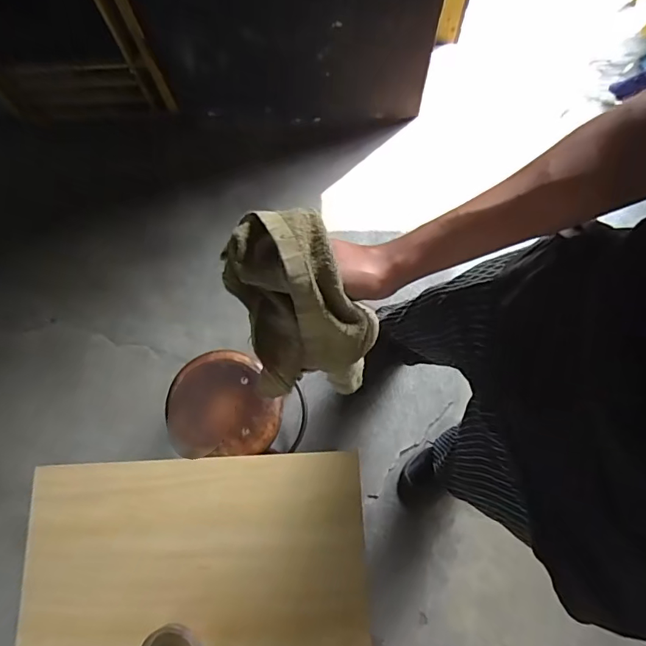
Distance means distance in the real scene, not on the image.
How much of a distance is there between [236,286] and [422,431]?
1.12 metres

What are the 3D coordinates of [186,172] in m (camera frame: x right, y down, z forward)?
(-0.477, -0.528, 1.655)

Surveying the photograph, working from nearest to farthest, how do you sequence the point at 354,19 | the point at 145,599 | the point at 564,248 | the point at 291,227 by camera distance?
the point at 291,227, the point at 564,248, the point at 145,599, the point at 354,19

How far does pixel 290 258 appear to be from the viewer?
0.34 meters

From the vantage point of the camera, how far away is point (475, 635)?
1.26 m

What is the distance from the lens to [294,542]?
32.76 inches

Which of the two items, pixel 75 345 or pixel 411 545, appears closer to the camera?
pixel 411 545

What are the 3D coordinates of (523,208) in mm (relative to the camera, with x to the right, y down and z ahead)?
(159, -91, 375)

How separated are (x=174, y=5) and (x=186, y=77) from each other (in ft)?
0.74

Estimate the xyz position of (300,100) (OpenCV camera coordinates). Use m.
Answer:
(-0.071, -0.708, 1.506)

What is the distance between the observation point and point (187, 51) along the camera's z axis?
134.3 centimetres

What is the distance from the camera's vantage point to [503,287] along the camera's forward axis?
48.6 cm

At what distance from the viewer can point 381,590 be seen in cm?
125.1

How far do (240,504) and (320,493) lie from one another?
0.14 m

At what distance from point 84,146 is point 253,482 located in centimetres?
131.0

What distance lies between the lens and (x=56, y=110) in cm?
151.1

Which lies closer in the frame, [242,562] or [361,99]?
[242,562]

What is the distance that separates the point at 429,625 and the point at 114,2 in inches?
70.68

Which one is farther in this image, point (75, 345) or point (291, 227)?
point (75, 345)

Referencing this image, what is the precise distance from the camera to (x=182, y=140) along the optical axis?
162.7cm

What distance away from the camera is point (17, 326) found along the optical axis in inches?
56.53

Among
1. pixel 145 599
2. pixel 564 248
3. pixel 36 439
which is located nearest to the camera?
pixel 564 248

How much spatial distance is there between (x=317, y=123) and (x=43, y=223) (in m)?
0.96
